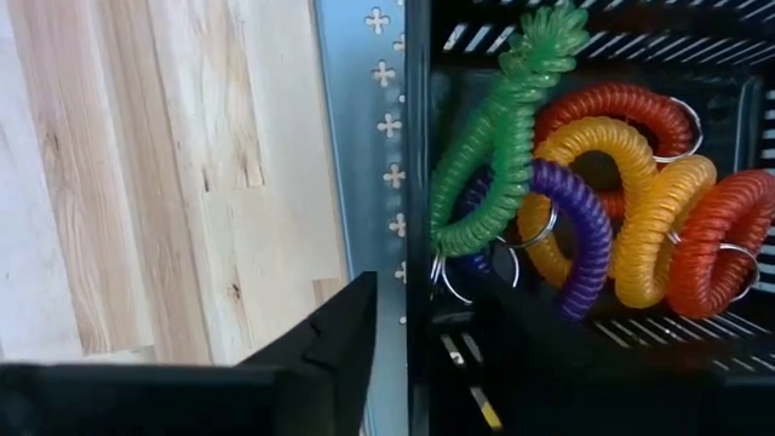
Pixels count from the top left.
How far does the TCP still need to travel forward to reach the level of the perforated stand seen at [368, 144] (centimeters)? 3.2 cm forward.
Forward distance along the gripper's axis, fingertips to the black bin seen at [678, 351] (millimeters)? 7 mm more.
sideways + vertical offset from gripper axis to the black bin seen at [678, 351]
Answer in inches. Go 3.3 in to the right and 1.1 in down.
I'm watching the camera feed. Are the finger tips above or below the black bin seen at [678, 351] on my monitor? The finger tips appear above the black bin seen at [678, 351] in the picture.
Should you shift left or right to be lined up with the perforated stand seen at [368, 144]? left
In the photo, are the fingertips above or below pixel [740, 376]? In the photo, the fingertips are above pixel [740, 376].
